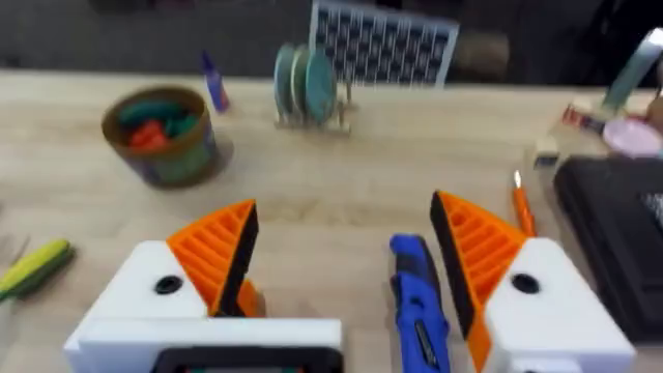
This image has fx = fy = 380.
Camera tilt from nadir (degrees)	38
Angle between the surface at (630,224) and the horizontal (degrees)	2
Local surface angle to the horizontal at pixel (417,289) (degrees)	8
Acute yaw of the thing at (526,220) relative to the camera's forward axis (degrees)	9
